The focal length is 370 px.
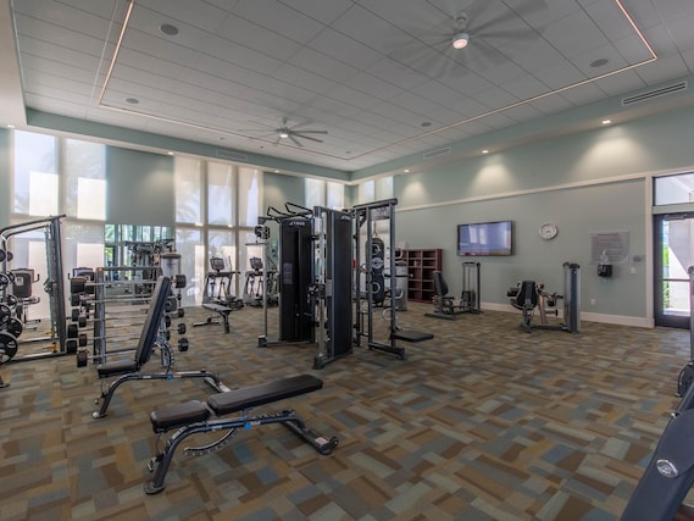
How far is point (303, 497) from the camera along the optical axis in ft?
6.63

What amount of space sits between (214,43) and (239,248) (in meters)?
6.36

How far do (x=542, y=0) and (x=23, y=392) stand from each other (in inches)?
267

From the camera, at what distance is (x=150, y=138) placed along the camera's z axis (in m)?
8.44

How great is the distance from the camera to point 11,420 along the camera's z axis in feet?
9.47

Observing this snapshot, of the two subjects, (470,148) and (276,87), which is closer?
(276,87)

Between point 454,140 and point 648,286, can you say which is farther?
point 454,140

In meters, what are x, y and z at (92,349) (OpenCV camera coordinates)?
(-3.61, 1.26, 5.10)

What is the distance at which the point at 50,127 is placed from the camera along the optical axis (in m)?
7.19

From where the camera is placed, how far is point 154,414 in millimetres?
2188

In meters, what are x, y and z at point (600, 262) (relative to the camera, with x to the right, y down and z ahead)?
(5.01, 0.05, 7.47)

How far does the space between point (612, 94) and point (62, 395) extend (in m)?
9.13

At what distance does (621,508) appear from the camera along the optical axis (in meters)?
1.97

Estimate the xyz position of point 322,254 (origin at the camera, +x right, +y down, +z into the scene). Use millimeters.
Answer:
(-308, -76, 4539)

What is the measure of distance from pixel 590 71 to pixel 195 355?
7.22 meters

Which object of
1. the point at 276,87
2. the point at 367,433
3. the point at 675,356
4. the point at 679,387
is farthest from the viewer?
the point at 276,87

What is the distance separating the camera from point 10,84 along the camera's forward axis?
5.39 meters

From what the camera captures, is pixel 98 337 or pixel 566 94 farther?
pixel 566 94

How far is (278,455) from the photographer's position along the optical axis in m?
2.44

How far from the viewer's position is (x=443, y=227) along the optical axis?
10.4 meters

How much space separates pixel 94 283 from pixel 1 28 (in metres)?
2.98

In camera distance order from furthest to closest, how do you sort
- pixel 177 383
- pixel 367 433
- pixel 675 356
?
1. pixel 675 356
2. pixel 177 383
3. pixel 367 433

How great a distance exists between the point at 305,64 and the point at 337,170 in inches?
264
